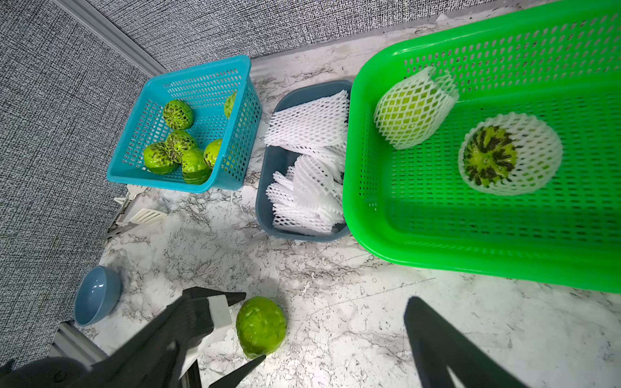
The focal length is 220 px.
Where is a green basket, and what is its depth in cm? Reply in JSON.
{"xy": [471, 255], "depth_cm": 20.1}
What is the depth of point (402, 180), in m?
0.334
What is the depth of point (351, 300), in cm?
31.8
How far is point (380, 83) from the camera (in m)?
0.313
